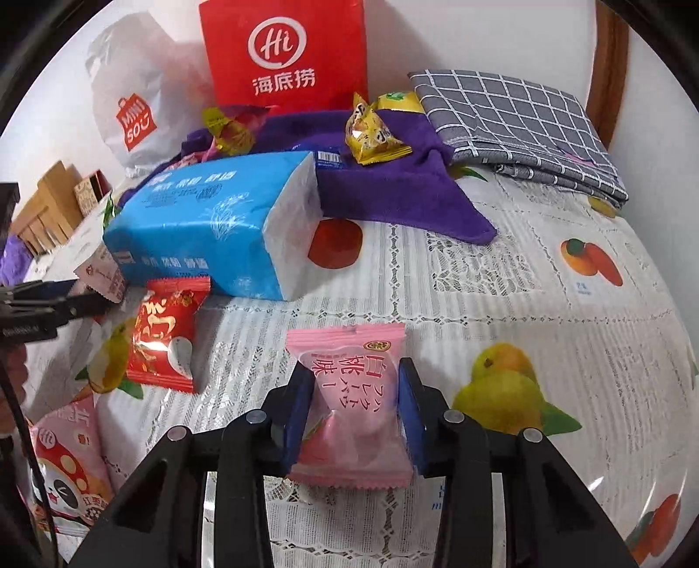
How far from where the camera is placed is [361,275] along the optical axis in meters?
0.165

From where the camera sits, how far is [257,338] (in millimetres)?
140

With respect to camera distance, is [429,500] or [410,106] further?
[410,106]

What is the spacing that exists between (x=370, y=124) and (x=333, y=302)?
0.667 feet

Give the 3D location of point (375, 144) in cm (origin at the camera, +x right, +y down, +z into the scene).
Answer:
(2.1, -15.6, 24.2)

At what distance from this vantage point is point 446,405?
0.083 metres

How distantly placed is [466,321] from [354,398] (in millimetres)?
80

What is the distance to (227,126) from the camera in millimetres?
237

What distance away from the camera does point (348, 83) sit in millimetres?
279

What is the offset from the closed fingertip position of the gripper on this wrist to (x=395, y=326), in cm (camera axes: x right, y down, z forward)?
(1.8, -2.3, -0.2)

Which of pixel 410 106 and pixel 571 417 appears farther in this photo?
pixel 410 106

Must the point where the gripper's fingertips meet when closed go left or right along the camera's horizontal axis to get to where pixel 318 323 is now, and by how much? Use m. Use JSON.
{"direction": "left", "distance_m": 0.021}

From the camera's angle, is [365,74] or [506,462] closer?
[506,462]

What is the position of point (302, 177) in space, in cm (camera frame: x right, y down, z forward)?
(-3.2, -7.4, 15.2)

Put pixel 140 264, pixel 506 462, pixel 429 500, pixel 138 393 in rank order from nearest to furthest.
pixel 506 462
pixel 429 500
pixel 138 393
pixel 140 264

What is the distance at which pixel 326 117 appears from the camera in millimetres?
310

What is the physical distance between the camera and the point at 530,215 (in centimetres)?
20.3

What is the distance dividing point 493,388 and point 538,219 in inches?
6.90

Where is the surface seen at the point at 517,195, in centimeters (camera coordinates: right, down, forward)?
(16.6, -10.4, 22.5)

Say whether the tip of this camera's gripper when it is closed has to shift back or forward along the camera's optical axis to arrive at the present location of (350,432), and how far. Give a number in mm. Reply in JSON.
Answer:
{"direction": "back", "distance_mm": 37}

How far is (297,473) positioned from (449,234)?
17.4 cm

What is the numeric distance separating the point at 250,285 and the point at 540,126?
0.443 meters

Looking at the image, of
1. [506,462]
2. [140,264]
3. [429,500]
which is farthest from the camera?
[140,264]

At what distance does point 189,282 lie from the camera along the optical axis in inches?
5.61

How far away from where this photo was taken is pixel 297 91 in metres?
0.289

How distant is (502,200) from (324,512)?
0.271 metres

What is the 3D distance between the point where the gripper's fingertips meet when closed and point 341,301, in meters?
0.043
